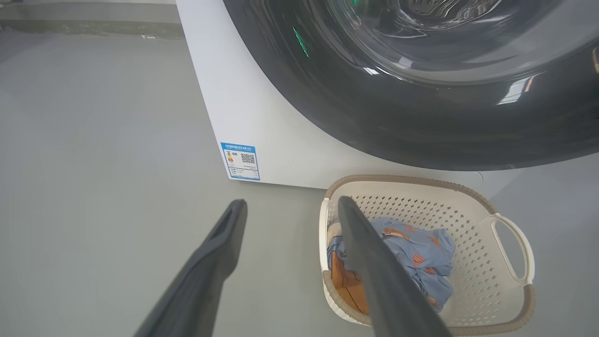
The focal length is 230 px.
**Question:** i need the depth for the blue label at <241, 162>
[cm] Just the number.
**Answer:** 47

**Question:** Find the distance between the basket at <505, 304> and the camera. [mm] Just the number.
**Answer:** 299

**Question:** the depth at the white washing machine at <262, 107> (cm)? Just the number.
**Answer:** 36

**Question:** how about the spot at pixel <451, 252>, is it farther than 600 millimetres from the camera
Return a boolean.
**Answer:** False

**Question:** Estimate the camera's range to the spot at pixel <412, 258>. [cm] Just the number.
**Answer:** 34

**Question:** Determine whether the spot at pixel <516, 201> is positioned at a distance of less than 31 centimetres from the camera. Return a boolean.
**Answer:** False

